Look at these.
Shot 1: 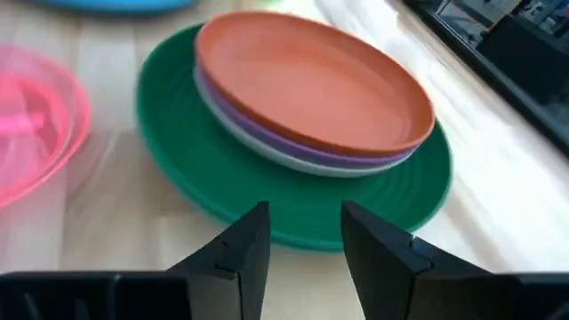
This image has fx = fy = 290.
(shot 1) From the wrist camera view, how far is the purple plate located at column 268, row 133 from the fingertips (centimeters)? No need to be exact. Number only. 8
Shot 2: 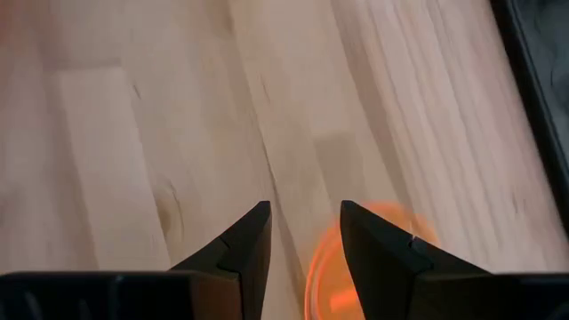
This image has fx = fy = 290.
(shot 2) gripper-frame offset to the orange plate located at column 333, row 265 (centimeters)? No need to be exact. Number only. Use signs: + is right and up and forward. [+3, -12, +11]
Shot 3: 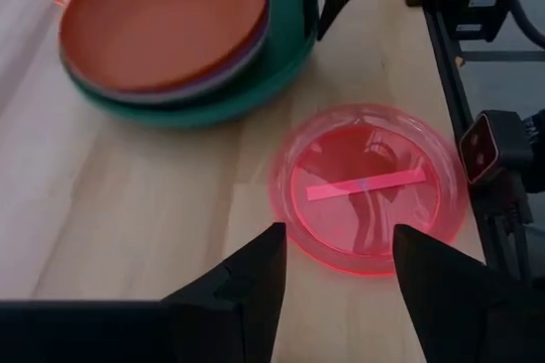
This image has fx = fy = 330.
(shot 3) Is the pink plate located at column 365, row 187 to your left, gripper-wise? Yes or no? no
